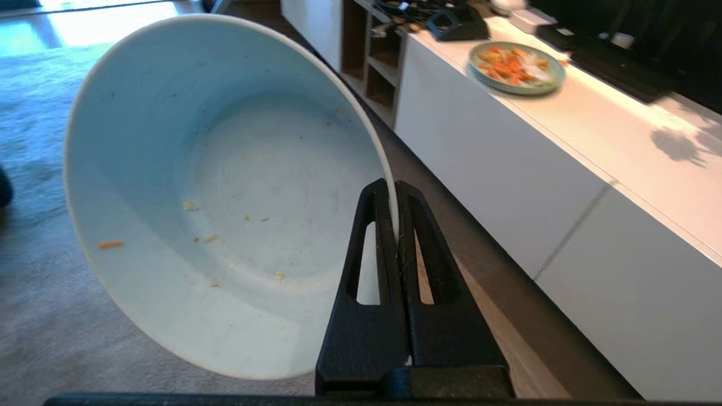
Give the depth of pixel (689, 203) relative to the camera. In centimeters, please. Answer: around 54.9 cm
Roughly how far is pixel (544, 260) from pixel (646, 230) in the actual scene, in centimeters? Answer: around 22.2 cm
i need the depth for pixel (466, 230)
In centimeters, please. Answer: around 100.7 cm
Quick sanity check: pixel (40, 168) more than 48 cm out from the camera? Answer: yes
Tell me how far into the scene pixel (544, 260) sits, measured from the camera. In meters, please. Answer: around 0.748 m
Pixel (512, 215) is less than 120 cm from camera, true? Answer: yes
